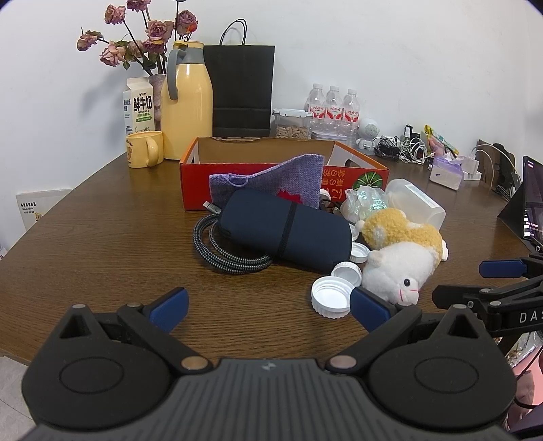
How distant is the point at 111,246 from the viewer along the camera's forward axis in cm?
27.3

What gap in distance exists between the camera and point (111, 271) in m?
0.234

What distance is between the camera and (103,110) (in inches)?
28.18

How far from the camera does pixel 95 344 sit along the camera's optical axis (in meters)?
0.057

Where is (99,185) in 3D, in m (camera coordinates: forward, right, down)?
(0.453, -0.367, -0.089)

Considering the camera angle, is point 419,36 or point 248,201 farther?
point 419,36

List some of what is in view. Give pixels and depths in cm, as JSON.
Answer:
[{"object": "round-edged brown wood table", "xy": [102, 244], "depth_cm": 27.4}]

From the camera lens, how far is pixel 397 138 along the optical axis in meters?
0.829

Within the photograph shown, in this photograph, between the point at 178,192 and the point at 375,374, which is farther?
the point at 178,192

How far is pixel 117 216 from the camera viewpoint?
0.339m

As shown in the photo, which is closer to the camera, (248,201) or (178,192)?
(248,201)

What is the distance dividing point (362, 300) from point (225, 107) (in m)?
0.719

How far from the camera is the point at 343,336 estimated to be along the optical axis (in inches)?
7.49

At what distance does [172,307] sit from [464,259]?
38.3 cm

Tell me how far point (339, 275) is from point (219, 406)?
8.18 inches

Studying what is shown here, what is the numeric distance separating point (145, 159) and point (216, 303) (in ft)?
1.536

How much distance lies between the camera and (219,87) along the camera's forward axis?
66.5cm

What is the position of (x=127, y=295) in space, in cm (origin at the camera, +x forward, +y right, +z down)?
(21.0, -13.7, 6.6)
